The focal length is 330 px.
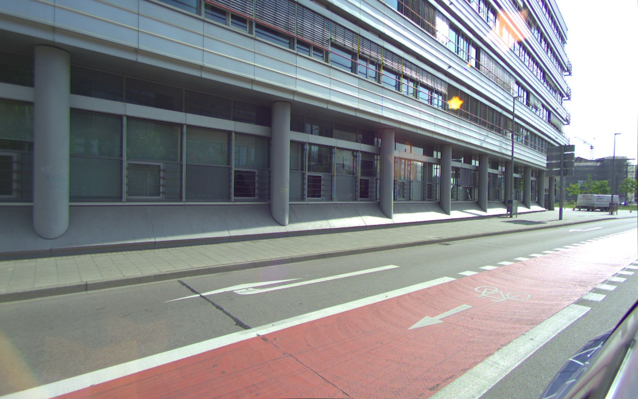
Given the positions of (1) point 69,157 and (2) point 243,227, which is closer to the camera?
(1) point 69,157

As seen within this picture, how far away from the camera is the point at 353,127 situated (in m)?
14.2

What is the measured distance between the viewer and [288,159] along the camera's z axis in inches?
429

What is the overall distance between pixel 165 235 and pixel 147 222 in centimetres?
55

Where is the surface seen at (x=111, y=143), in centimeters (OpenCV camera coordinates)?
(-528, -130, 856)

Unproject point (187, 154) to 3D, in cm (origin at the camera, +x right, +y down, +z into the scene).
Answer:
(-379, -119, 987)

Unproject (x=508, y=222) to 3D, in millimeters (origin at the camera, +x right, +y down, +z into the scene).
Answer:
(11165, 1493, 19025)

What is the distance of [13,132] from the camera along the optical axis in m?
7.42

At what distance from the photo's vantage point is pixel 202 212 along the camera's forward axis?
31.2 ft

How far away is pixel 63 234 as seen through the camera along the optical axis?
7.20 metres

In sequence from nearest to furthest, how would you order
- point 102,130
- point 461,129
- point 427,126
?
point 102,130, point 427,126, point 461,129

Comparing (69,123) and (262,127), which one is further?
(262,127)

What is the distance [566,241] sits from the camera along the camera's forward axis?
39.5 feet

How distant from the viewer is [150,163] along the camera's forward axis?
9.01 meters

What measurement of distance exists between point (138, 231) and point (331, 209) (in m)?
6.85

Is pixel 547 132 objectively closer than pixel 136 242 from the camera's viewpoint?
No

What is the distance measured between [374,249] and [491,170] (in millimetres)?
20192

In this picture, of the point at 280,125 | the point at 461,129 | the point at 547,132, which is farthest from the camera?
the point at 547,132

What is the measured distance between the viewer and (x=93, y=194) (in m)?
8.22

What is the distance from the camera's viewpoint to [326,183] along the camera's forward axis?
13251mm

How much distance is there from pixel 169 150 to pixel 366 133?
8.64 metres

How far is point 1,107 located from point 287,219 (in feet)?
24.6

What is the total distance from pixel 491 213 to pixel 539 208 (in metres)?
13.6
